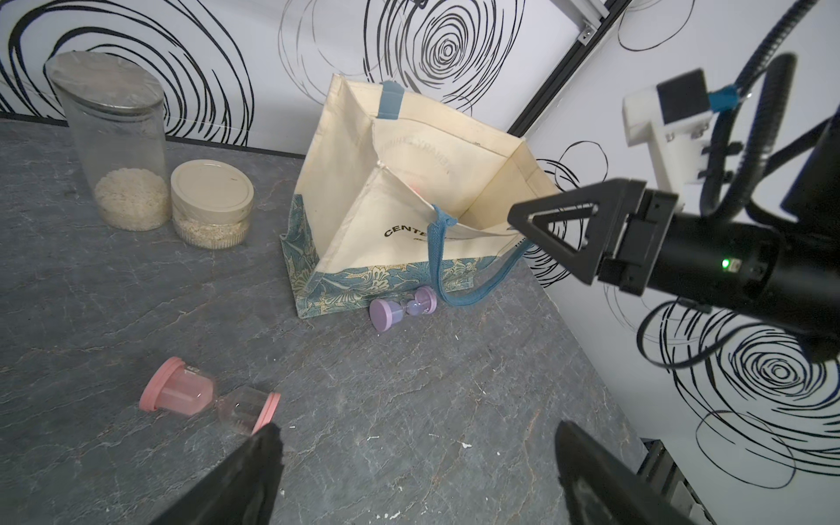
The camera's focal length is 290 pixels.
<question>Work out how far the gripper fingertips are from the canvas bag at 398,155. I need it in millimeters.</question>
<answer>Around 382 mm.</answer>
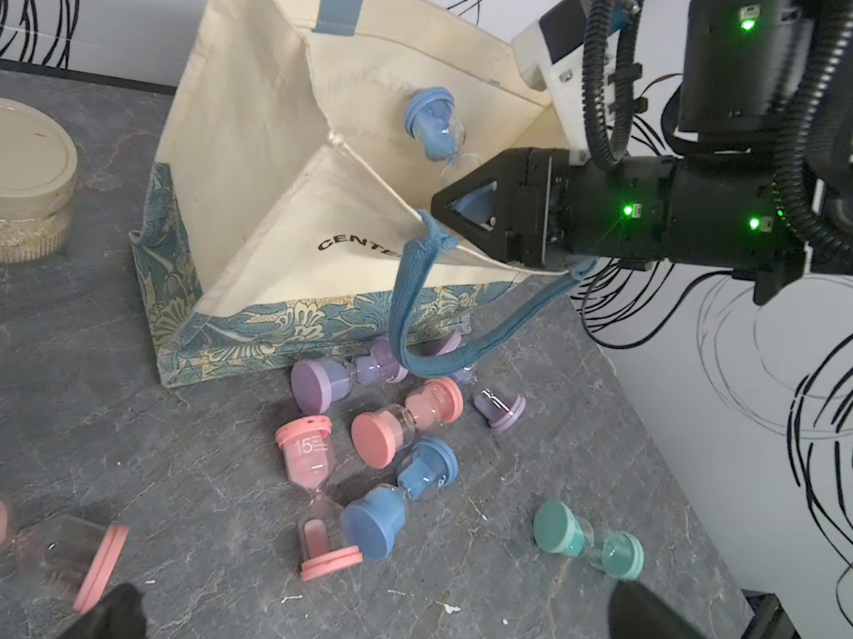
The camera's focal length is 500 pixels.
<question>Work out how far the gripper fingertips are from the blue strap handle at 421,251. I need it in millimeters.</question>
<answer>Around 187 mm.</answer>
